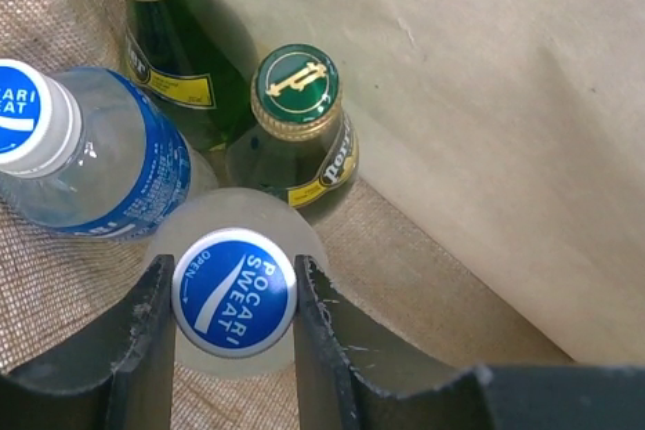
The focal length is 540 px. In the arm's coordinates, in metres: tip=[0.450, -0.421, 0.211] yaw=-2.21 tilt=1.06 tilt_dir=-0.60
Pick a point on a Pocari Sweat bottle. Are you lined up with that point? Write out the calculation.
Pocari Sweat bottle: pixel (235, 291)
Spot straight below the gripper: (238, 267)
Gap right in the picture: about 0.001 m
Gap up in the picture: about -0.007 m
Picture right, in the arm's axes = (cos(yaw), sin(yaw)) = (cos(-2.21), sin(-2.21)) = (-0.597, -0.803)
Picture up, in the arm's axes = (-sin(yaw), cos(yaw)) = (0.803, -0.597)
Move = gap right * picture right + gap up * picture up = 0.001 * (-0.597, -0.803) + (-0.007) * (0.803, -0.597) = (-0.006, 0.003) m
New position = tip + move = (0.450, -0.421) + (-0.006, 0.003) = (0.444, -0.418) m
Length of the move = sqrt((-0.006)^2 + 0.003^2) = 0.007 m
Lined up (within 0.02 m)? 0.007 < 0.02, so yes
